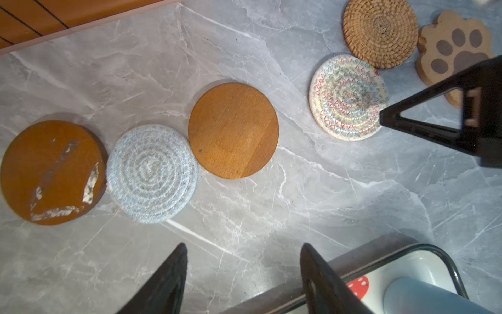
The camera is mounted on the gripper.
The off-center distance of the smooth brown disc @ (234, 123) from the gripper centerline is 10 mm left.
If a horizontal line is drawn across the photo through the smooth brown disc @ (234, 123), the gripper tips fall below it.
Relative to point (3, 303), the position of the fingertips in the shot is higher.
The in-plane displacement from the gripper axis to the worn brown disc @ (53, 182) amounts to 211 mm left and 27 mm down.
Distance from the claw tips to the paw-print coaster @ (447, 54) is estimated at 361 mm.
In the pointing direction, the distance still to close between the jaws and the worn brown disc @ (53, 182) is 103 mm.
